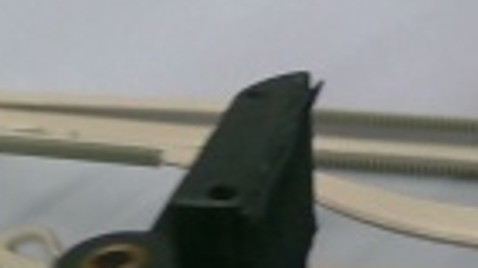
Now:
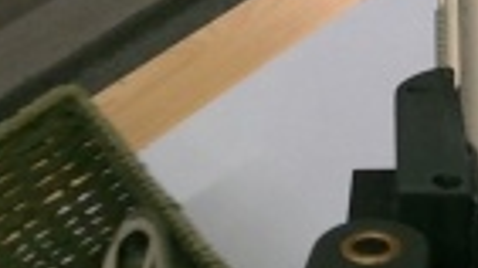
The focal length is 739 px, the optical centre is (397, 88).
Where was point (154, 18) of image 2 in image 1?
out of view
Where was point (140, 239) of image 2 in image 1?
out of view
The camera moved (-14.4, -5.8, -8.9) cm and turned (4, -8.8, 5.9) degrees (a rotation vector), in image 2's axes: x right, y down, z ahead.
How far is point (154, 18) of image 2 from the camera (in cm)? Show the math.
Match in image 1: out of view, so can't triangulate
Depth ≈ 154.9 cm
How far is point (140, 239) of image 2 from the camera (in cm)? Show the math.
Match in image 1: out of view, so can't triangulate
Depth ≈ 42.7 cm
